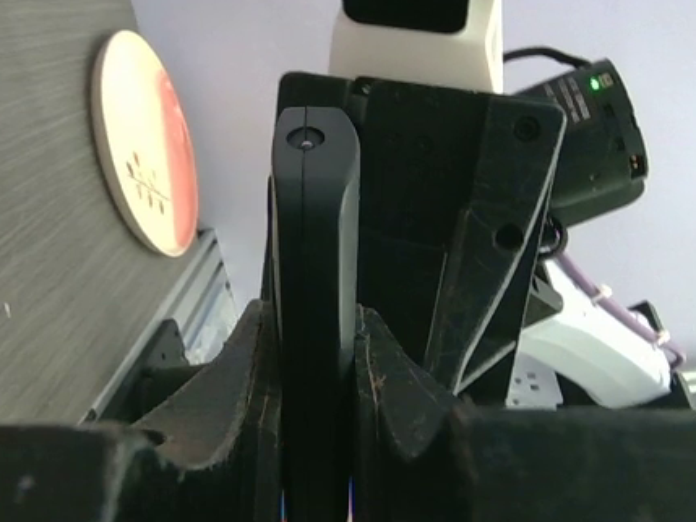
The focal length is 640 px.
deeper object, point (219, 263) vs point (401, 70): Point (219, 263).
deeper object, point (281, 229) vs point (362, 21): Point (362, 21).
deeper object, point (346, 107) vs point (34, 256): Point (34, 256).
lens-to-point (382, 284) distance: 0.211 m.
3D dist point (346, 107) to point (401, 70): 0.030 m.
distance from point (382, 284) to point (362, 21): 0.088 m.
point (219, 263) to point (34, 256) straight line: 0.384 m.
